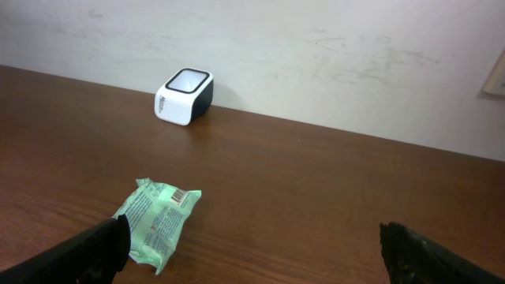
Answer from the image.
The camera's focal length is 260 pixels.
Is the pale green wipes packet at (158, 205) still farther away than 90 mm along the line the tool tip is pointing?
yes

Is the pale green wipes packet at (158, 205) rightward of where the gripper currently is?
no

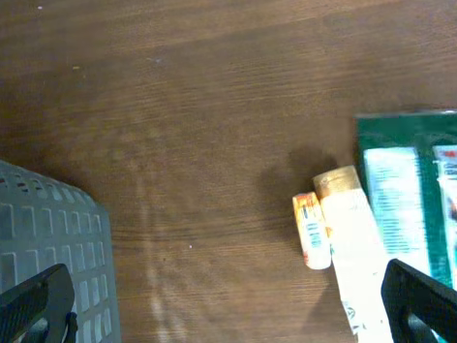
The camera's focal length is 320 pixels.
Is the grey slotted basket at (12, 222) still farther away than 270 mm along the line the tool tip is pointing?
no

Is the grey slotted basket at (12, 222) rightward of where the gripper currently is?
no

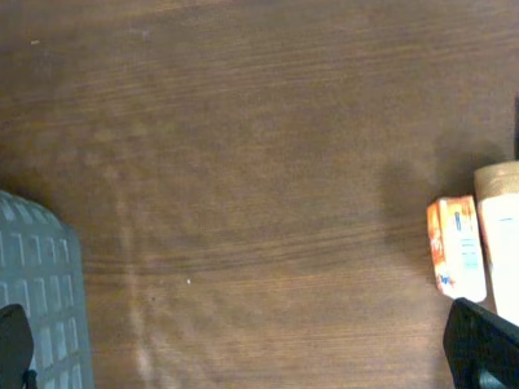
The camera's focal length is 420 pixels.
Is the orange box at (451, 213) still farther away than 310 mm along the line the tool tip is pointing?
no

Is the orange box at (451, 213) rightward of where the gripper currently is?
yes

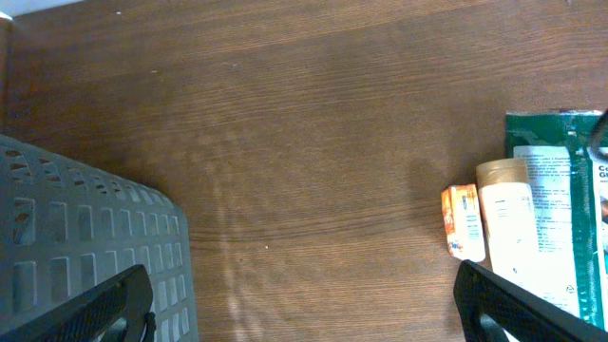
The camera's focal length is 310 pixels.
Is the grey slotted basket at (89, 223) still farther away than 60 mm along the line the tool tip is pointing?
yes

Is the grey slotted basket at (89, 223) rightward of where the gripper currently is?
no

